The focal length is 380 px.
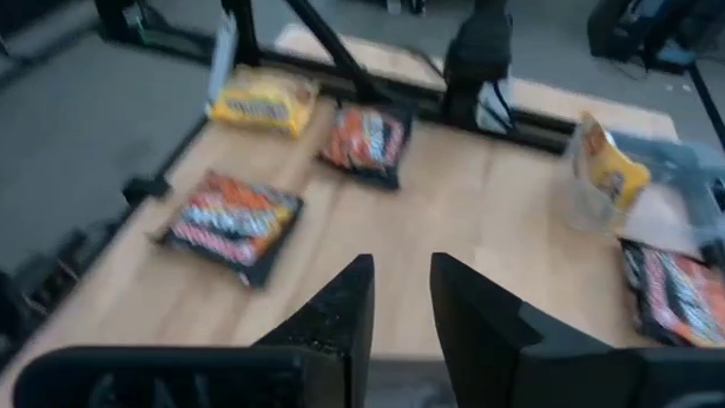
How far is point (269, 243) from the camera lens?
439mm

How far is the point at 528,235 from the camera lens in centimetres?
50.4

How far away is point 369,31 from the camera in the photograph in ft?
7.70

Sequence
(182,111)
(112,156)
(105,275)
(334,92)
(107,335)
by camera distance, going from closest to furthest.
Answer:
1. (107,335)
2. (105,275)
3. (334,92)
4. (112,156)
5. (182,111)

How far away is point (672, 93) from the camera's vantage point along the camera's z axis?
224.5 centimetres

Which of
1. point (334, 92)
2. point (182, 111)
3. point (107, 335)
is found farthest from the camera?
point (182, 111)

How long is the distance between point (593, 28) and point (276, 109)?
9.199ft

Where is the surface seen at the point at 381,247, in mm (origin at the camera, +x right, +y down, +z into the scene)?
(24, 53, 473)

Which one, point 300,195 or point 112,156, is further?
point 112,156

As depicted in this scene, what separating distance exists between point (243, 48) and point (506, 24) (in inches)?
15.55

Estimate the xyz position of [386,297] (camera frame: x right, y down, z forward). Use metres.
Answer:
(0.027, 0.107, 0.433)

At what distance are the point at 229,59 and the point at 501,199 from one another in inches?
18.12

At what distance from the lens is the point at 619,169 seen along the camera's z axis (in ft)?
1.44

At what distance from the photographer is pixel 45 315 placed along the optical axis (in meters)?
0.38

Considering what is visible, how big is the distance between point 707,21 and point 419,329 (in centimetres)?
289.5

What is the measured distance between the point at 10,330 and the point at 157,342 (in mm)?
141

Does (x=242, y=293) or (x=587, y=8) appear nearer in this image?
(x=242, y=293)

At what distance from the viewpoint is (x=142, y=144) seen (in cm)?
162.2

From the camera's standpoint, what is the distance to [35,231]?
1329 millimetres

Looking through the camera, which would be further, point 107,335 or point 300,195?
point 300,195

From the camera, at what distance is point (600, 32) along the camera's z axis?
242.2 cm

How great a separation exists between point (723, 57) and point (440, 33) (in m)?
1.97

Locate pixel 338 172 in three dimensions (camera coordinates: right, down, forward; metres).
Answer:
(-0.033, -0.044, 0.540)
